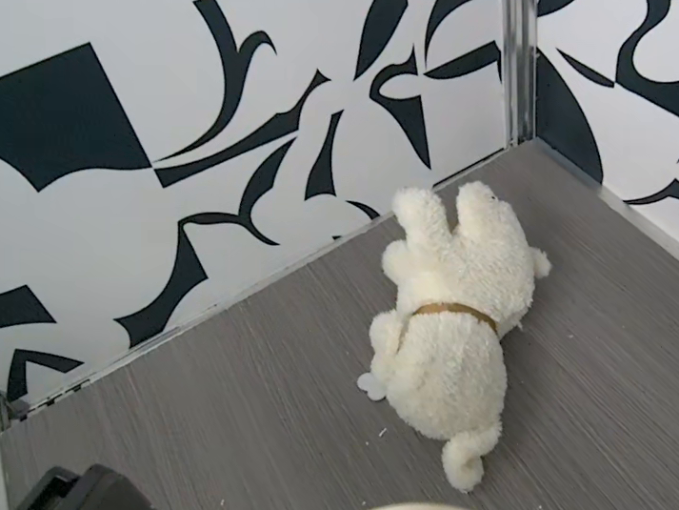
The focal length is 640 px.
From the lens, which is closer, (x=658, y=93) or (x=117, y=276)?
(x=658, y=93)

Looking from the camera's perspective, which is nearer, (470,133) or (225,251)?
(225,251)

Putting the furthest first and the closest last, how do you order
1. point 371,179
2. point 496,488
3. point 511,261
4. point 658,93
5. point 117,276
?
point 371,179, point 117,276, point 658,93, point 511,261, point 496,488

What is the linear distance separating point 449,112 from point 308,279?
0.928 feet

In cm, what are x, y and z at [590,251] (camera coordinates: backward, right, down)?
(-70.3, 29.2, -0.4)

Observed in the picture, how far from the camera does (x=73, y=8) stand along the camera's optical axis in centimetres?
60.8

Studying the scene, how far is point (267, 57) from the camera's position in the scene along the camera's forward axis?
0.704m

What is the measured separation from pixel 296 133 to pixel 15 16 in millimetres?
287

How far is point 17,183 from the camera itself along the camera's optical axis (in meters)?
0.673

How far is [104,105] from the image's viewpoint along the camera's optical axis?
665 mm

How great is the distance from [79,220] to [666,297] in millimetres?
622

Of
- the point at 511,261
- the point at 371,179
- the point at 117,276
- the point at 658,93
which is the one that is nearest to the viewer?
the point at 511,261

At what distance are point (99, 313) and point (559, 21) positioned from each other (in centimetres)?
62.9

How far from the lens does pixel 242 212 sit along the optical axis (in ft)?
2.616

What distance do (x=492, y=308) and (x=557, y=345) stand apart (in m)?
0.096

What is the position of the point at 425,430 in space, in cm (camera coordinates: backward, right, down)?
(-55.0, 7.8, 14.4)

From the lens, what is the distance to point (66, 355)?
80.7 cm

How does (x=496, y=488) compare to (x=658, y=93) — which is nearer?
(x=496, y=488)

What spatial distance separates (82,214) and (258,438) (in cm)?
28.7

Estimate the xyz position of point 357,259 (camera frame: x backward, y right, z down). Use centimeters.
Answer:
(-78.5, 2.7, 0.7)

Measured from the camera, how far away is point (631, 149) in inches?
28.06

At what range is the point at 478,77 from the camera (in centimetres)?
83.5

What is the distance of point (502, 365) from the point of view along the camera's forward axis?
1.826ft
